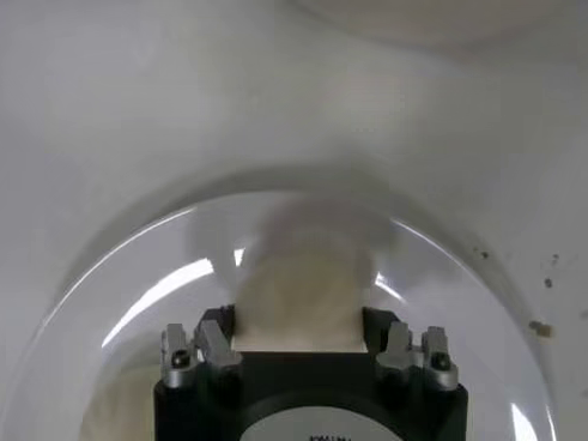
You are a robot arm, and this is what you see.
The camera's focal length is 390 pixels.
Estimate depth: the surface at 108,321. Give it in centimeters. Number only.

22.5

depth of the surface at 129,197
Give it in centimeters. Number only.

24.6

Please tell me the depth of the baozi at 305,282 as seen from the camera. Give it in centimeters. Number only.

22.8

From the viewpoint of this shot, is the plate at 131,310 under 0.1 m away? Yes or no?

no

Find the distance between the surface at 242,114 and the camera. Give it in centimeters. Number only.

25.3

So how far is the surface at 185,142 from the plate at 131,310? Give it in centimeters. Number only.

10.9

